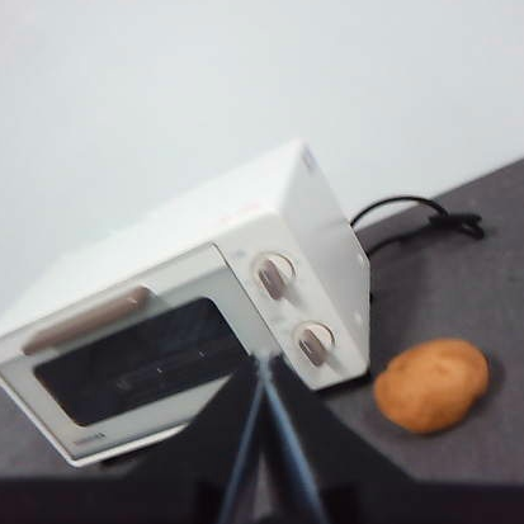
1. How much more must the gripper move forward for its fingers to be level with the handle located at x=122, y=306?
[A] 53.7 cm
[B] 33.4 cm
B
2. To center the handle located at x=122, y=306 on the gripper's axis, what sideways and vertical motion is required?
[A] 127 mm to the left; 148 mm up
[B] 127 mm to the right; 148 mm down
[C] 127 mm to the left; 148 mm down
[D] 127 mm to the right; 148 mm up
C
